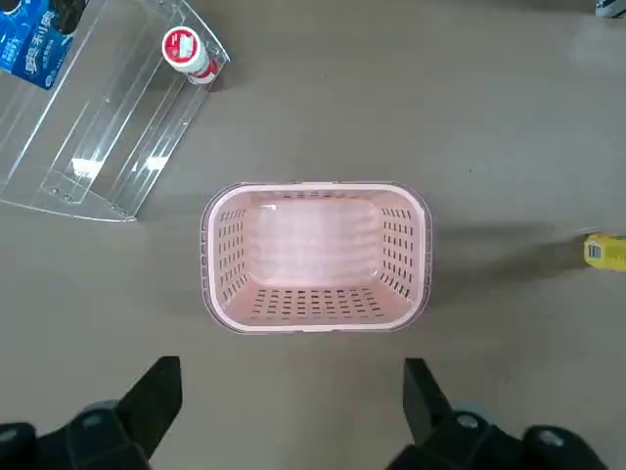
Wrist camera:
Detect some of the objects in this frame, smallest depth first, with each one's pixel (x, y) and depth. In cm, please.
- blue snack package: [36, 36], 38.3 cm
- white bottle: [183, 48], 51.0 cm
- clear plastic tray: [94, 145], 62.8 cm
- yellow bottle: [602, 251], 62.9 cm
- pink plastic basket: [299, 257], 66.6 cm

